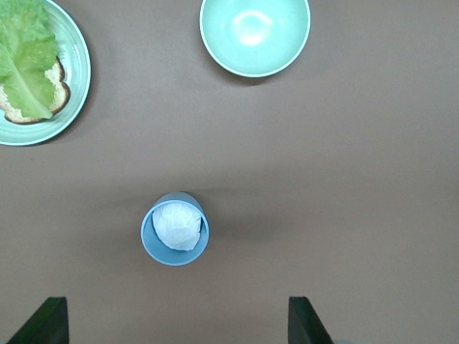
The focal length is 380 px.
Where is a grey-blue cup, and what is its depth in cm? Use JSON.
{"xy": [168, 256], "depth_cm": 46.0}
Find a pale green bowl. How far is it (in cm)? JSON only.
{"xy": [254, 10], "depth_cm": 49.3}
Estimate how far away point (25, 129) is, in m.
0.51
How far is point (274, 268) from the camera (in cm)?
55.3
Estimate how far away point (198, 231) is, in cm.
48.7
